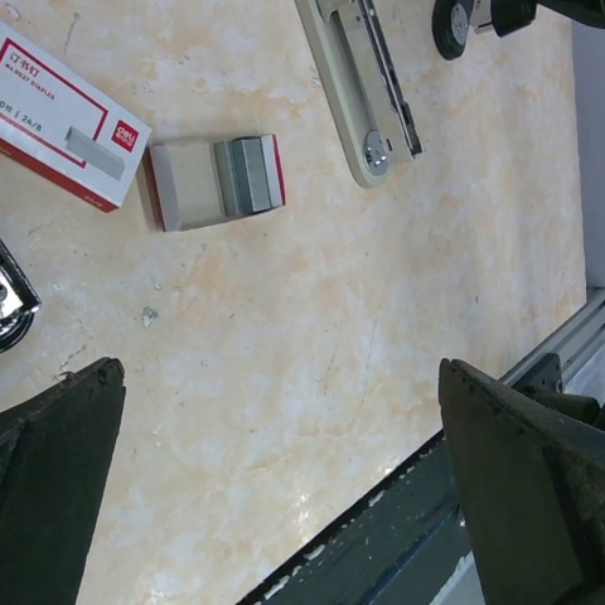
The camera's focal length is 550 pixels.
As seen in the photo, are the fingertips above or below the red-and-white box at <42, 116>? Below.
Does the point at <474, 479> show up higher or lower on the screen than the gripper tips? Lower.
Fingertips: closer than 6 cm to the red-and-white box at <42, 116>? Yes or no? No.
